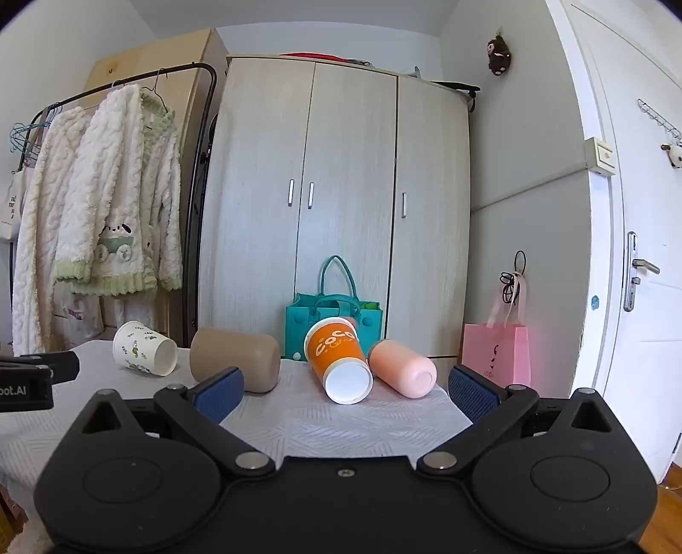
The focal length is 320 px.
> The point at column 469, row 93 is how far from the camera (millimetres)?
about 1145 millimetres
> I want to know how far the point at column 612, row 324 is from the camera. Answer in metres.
about 0.613 metres
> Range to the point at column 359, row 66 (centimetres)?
about 106.4 centimetres
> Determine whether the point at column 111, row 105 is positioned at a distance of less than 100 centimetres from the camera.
yes
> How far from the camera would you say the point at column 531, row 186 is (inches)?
about 33.2 inches
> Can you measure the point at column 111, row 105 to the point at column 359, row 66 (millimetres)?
about 961 millimetres
